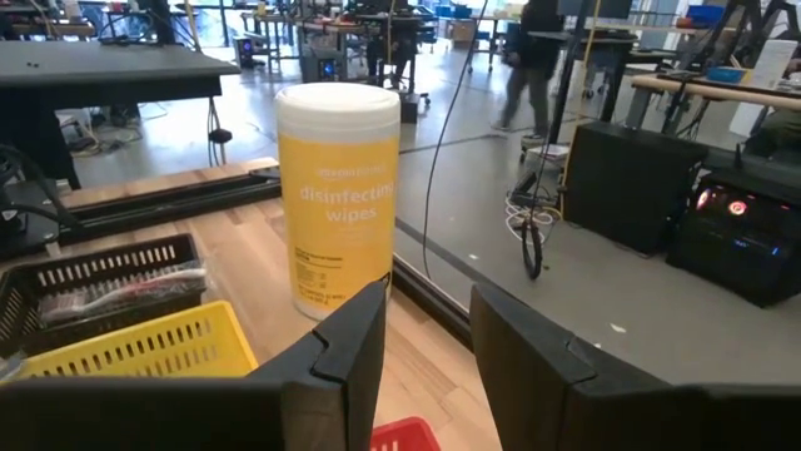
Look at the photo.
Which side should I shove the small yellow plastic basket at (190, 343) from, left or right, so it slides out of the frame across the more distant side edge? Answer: left
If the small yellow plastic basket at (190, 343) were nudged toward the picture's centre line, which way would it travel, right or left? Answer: right
